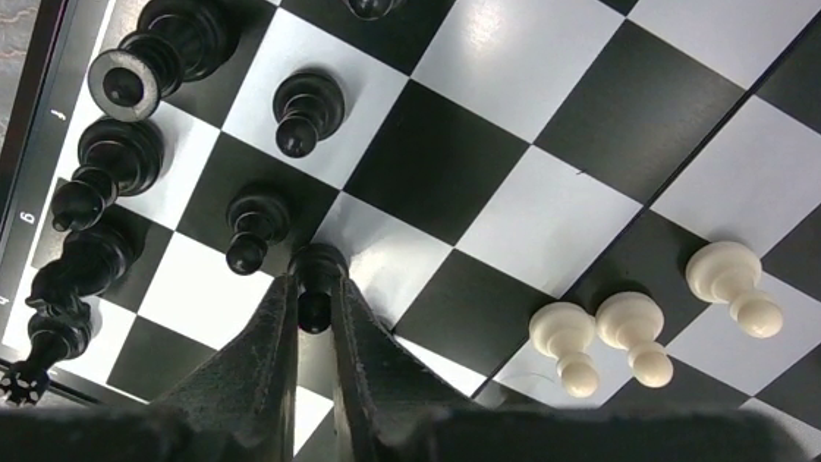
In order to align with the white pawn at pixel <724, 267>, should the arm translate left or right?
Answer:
right
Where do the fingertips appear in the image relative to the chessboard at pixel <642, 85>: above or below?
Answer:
below
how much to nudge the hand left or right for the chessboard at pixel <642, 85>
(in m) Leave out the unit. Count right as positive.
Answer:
+0.070
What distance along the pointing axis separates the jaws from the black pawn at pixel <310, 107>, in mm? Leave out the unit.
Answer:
20
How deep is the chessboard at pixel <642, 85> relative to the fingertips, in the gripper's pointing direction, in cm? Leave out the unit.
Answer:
2.4
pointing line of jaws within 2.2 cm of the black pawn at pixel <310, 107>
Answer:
no
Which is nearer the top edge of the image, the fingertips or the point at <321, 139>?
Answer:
the point at <321, 139>
